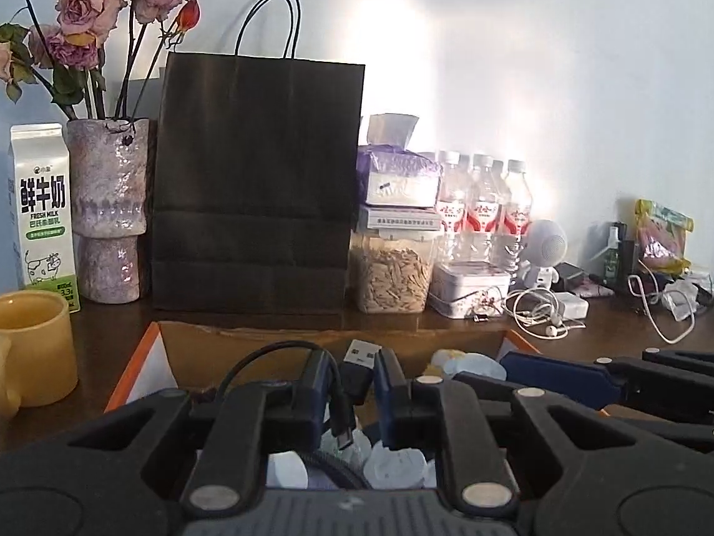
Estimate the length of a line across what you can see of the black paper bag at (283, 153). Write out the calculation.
True size: about 24.5 cm
Endpoints: (157, 145), (354, 158)
Size in pixels = sqrt((354 - 157)^2 + (158 - 145)^2) = 197 px
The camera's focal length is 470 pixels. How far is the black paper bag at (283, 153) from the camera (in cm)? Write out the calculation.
Depth = focal length * true size / size in pixels = 470 * 24.5 / 197 = 58.5 cm
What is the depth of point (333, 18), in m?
0.63
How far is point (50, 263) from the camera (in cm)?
47.3
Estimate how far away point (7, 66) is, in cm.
39.4
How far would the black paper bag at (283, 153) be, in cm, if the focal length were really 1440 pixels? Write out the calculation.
Depth = focal length * true size / size in pixels = 1440 * 24.5 / 197 = 179.1 cm
